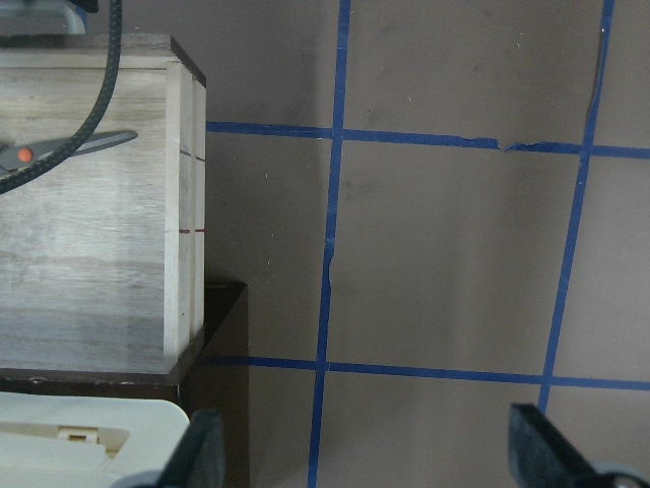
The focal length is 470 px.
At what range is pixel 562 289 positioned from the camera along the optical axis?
18.82 inches

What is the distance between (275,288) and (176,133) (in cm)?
21.9

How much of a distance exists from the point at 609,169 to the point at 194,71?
15.32 inches

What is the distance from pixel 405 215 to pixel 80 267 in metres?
0.289

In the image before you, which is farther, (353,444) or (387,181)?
(353,444)

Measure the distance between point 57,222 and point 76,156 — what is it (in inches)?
2.03

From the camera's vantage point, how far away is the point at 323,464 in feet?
1.710

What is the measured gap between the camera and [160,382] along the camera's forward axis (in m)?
0.273

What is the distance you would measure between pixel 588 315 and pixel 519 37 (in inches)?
11.16

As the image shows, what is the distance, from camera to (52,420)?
0.251 metres

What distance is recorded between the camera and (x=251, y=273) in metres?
0.480

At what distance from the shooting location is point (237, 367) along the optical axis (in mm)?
437

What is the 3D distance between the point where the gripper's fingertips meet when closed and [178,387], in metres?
0.153

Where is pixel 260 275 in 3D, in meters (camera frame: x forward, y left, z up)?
(0.480, 0.067, -0.030)

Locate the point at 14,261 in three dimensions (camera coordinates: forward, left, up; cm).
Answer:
(35.5, 23.5, -1.2)

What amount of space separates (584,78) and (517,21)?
0.271 feet

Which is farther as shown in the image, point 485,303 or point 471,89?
point 485,303

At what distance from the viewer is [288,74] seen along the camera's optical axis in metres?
0.440

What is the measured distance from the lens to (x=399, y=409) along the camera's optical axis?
50.7 centimetres

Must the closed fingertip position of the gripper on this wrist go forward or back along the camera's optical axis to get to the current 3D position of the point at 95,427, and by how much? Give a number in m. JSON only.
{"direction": "forward", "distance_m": 0.088}

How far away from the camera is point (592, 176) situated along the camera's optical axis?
0.455 meters

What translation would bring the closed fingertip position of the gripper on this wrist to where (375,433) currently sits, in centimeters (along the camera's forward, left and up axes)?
(35.3, -4.1, -14.7)

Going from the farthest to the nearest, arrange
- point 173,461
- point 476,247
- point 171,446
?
point 476,247 → point 171,446 → point 173,461

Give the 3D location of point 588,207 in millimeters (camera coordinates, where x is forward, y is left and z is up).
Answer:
(461, -257, 37)

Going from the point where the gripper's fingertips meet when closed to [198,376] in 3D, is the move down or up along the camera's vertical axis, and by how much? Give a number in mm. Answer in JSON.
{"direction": "down", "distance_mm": 28}

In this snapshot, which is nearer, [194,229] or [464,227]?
[194,229]

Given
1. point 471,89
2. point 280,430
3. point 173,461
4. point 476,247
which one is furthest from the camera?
point 280,430
